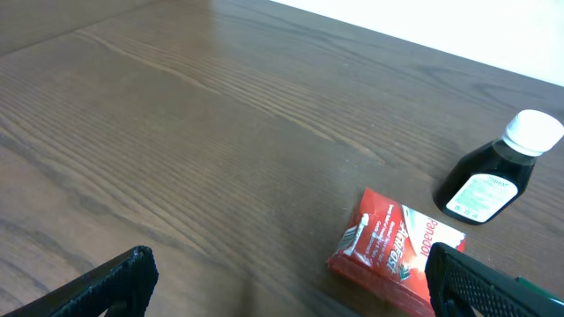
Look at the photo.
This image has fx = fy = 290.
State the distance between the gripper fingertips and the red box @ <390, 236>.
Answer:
0.147 m
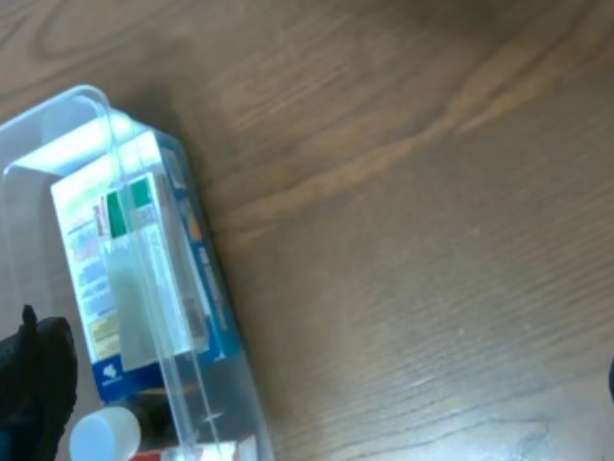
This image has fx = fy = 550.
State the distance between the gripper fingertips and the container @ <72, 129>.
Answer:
0.331 m
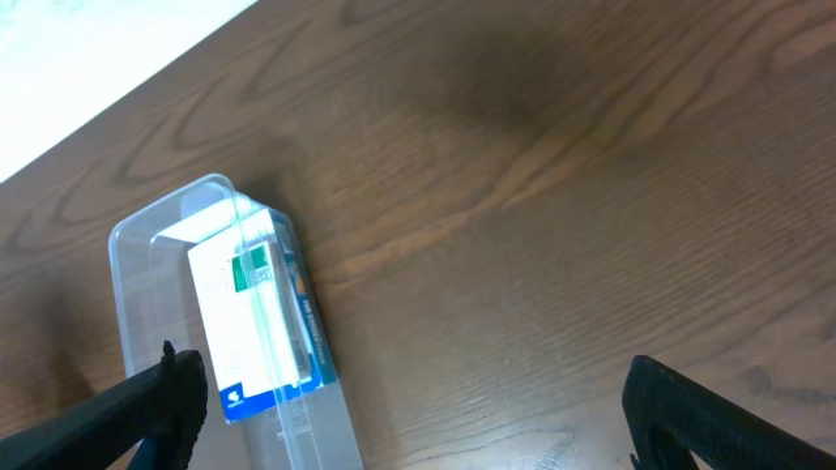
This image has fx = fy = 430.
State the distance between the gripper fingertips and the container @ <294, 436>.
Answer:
0.344 m
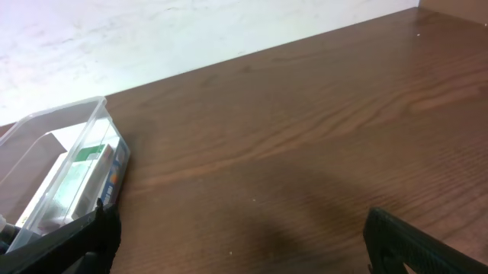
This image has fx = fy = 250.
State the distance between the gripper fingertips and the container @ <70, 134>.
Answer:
0.386 m
